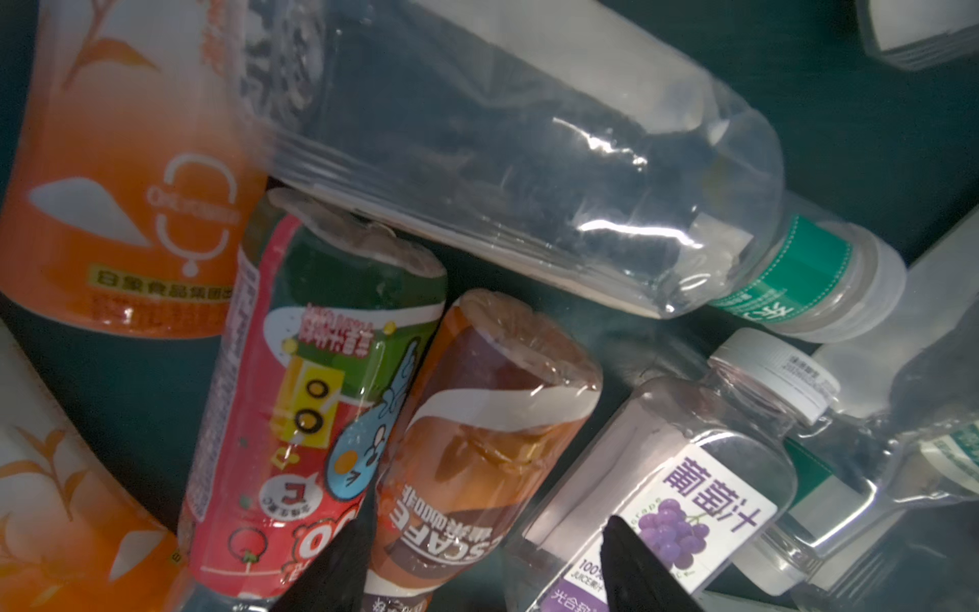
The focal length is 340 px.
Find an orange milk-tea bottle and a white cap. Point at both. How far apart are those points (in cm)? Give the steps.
Orange milk-tea bottle: at (134, 192), depth ≈ 8.8 cm
White cap: at (752, 351), depth ≈ 13.5 cm
Offset in the image plane ≈ 20.1 cm
Depth offset = 13.5 - 8.8 = 4.7 cm
Straight-line distance = sqrt(offset in the image plane^2 + depth offset^2) = sqrt(20.1^2 + 4.7^2) = 20.6 cm
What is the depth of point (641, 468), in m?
0.14
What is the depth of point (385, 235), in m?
0.10
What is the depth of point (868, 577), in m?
0.20
